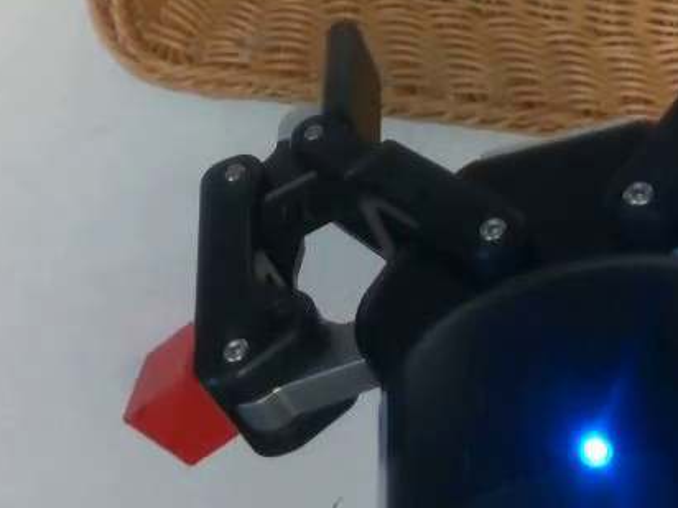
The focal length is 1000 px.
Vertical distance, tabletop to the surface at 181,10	3.9 cm
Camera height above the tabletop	40.8 cm
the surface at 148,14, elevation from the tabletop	5.0 cm
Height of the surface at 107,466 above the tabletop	0.0 cm
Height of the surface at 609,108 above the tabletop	4.8 cm
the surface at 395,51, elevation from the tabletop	3.5 cm
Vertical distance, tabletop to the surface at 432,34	2.4 cm
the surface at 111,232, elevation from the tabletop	0.0 cm
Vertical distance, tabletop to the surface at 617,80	3.2 cm
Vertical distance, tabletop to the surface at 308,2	1.6 cm
